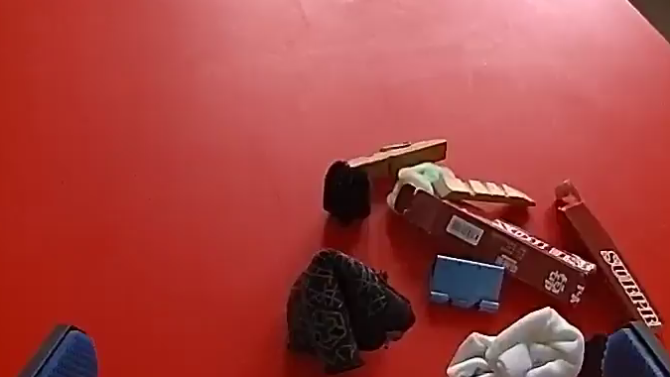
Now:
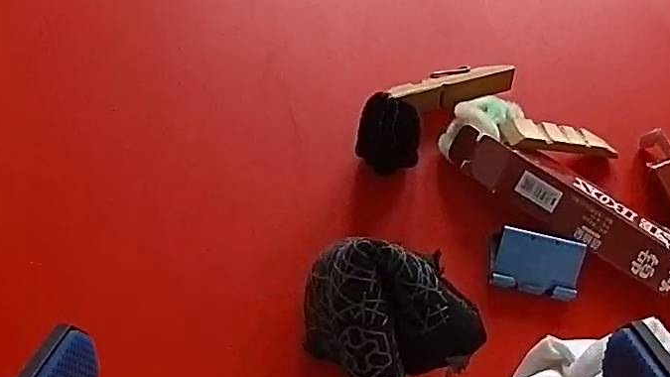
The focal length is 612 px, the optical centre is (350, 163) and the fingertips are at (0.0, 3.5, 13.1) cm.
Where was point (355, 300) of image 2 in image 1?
[319, 290]
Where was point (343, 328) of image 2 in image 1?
[311, 313]
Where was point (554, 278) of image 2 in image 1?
[480, 294]
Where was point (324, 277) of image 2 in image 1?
[297, 286]
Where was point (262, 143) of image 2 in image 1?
[253, 205]
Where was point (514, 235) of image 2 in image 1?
[445, 262]
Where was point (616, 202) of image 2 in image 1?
[530, 236]
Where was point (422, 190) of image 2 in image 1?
[375, 236]
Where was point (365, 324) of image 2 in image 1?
[326, 307]
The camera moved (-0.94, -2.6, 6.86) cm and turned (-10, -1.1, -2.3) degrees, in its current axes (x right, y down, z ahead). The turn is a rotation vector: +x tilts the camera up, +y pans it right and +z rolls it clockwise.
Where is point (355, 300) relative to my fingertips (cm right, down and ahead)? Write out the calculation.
In image 1: (319, 290)
Lens distortion: small
Corrected for the turn = (319, 290) rotated by (10, 1.1, 2.3) degrees = (328, 180)
Parallax in y = 180 - 300 = -120 px
Pixels from centre = 180 - 163 = 17 px
Depth = (focal length * move down - pixels from centre * move ahead) / parallax = (612 * (-2.6) - 17 * 6.86) / (-120) = (-1591.2 - 116.62) / (-120) = -1707.82 / (-120) = 14.2 cm
Right of the camera = (x - centre x) * depth / focal length = (355 - 350) * 14.2 / 612 = 0.1 cm
Down from the camera = (y - centre y) * depth / focal length = (300 - 163) * 14.2 / 612 = 3.2 cm
Offset = (right, down, depth) - fingertips = (0.1, 3.2, 14.2) - (0.0, 3.5, 13.1) = (0.1, -0.3, 1.1) cm
Is that point where the fingertips would close? maybe
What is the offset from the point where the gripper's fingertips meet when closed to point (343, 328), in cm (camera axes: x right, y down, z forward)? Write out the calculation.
In image 1: (311, 313)
Lens distortion: small
Corrected for the turn = (311, 313) rotated by (10, 1.1, 2.3) degrees = (320, 202)
Parallax in y = 202 - 328 = -126 px
Pixels from centre = 202 - 163 = 39 px
Depth = (focal length * move down - pixels from centre * move ahead) / parallax = (612 * (-2.6) - 39 * 6.86) / (-126) = (-1591.2 - 267.54) / (-126) = -1858.74 / (-126) = 14.8 cm
Right of the camera = (x - centre x) * depth / focal length = (343 - 350) * 14.8 / 612 = -0.2 cm
Down from the camera = (y - centre y) * depth / focal length = (328 - 163) * 14.8 / 612 = 4.0 cm
Offset = (right, down, depth) - fingertips = (-0.2, 4.0, 14.8) - (0.0, 3.5, 13.1) = (-0.2, 0.5, 1.7) cm
Is that point where the fingertips would close? no
